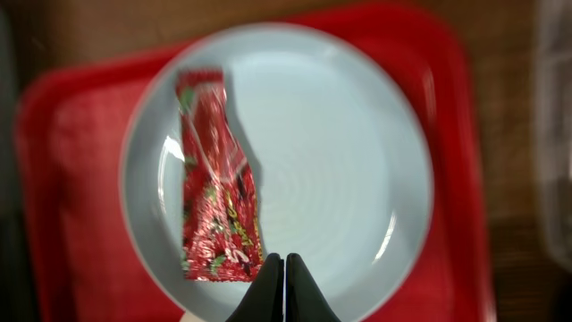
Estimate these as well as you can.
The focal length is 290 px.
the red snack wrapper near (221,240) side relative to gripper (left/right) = Left.
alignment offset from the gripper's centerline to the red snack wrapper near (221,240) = 40 millimetres to the left and 53 millimetres down.
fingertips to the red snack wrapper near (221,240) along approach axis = 76 millimetres.
